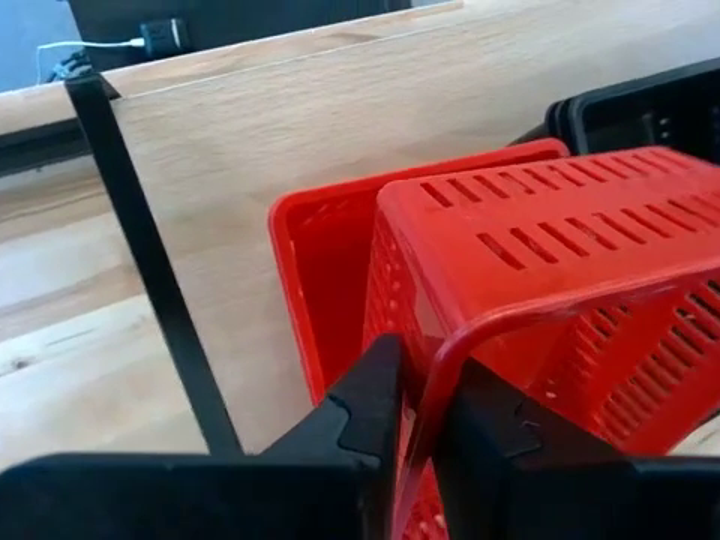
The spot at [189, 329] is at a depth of 17.4 cm.
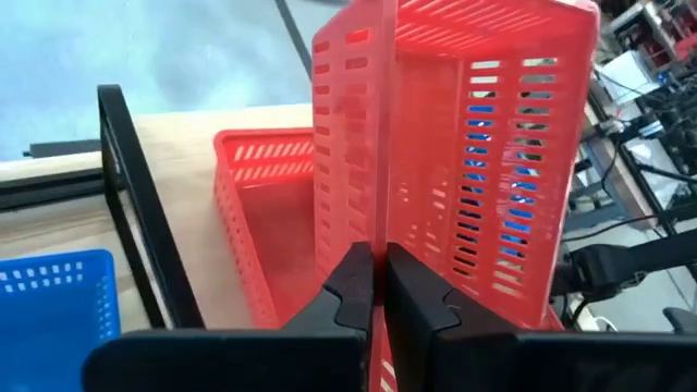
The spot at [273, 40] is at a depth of 176.6 cm.
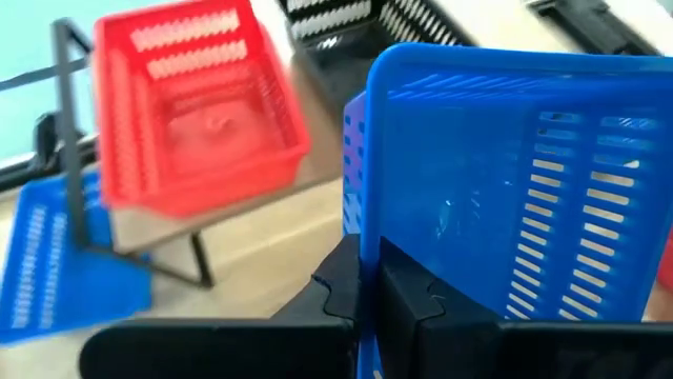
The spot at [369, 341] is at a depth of 8.7 cm.
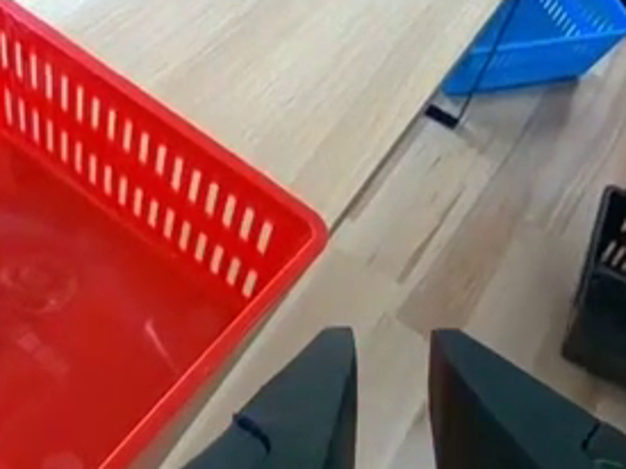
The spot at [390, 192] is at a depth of 48.5 cm.
